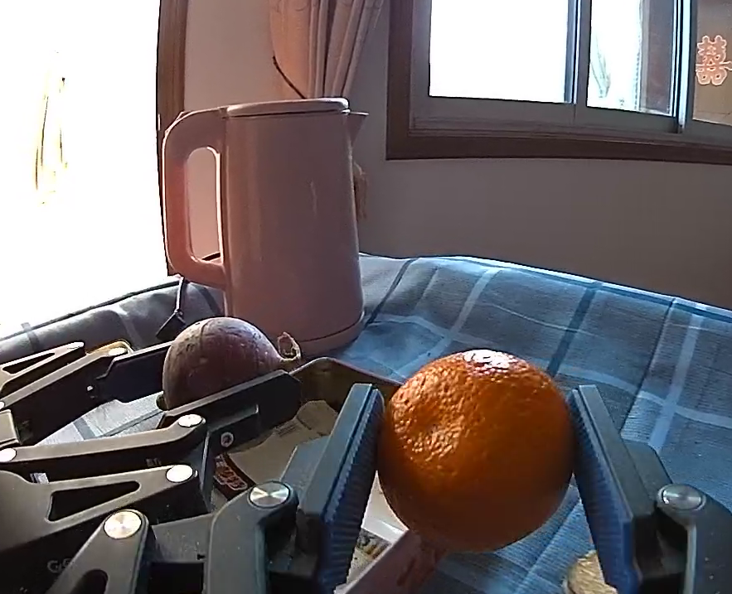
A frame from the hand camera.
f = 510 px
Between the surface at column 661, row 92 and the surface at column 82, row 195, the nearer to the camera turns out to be the surface at column 661, row 92.
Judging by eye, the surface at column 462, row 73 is 1.3 m from the camera.
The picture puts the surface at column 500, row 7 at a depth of 1.2 m.
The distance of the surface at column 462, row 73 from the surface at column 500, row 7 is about 0.2 m.
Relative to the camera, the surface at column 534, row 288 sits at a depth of 0.5 m.
